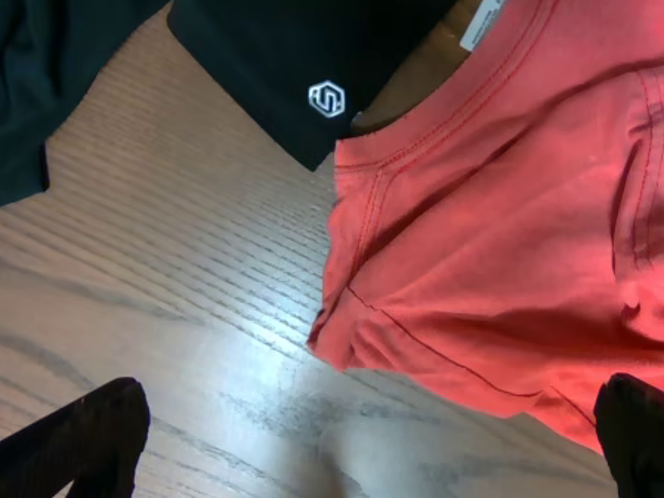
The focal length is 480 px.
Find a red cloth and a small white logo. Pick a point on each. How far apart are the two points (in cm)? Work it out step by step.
Red cloth: pixel (584, 210), depth: about 24.4 cm
Small white logo: pixel (326, 93), depth: about 23.4 cm
Difference across the image: about 14.2 cm
Depth difference = 24.4 - 23.4 = 1.0 cm
Straight-line distance = sqrt(difference across the image^2 + depth difference^2) = sqrt(14.2^2 + 1.0^2) = 14.2 cm
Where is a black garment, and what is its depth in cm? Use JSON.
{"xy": [286, 27], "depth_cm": 22.8}
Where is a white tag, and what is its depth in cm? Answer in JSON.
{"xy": [490, 9], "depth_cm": 23.7}
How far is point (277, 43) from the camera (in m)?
0.23
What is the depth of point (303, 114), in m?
0.23
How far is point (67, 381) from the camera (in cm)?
27.0
